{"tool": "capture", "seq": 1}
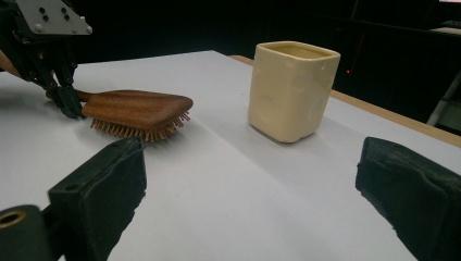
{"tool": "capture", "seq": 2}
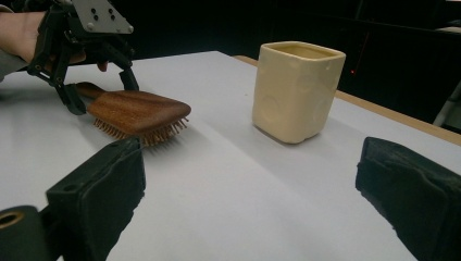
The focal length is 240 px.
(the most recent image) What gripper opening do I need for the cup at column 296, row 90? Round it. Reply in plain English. Side to side, the width of the cup at column 296, row 90 is about 10cm.
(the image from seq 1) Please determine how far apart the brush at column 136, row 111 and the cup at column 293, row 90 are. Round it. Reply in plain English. From the brush at column 136, row 111 to the cup at column 293, row 90 it is 18cm.
